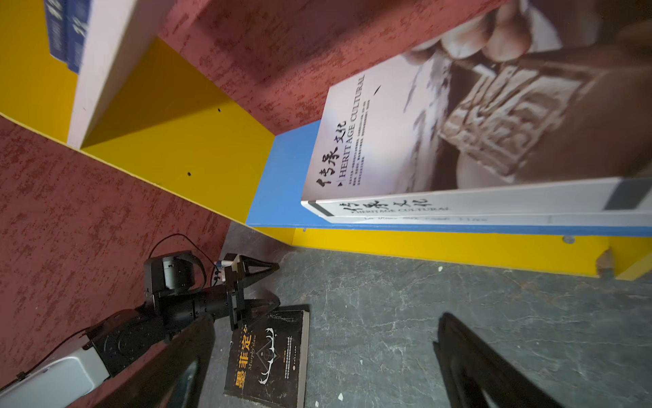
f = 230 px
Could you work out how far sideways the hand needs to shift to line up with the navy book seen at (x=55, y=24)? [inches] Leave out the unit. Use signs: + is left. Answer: 5.8
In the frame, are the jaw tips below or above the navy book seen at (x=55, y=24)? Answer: below
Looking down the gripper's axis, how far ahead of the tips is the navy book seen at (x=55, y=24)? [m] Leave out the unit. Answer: 0.087
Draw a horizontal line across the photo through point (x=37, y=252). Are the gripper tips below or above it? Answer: below
